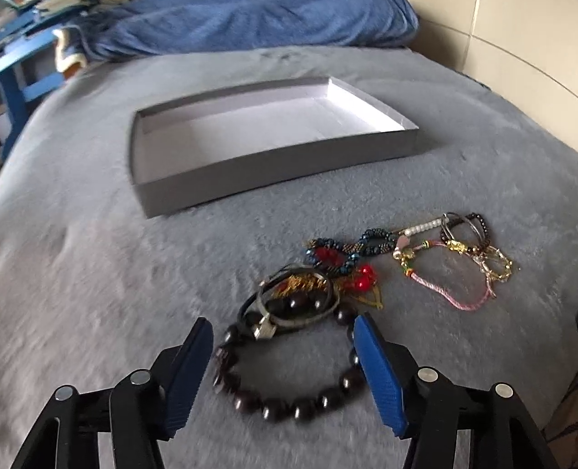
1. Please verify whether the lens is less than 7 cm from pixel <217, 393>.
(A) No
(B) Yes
A
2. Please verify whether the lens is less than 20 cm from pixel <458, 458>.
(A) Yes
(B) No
A
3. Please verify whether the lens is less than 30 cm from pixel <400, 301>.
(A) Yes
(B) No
A
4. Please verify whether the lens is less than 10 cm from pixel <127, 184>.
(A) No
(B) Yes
A
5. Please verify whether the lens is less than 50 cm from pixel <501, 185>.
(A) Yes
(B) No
A
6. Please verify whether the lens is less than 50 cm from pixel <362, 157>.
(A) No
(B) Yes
B
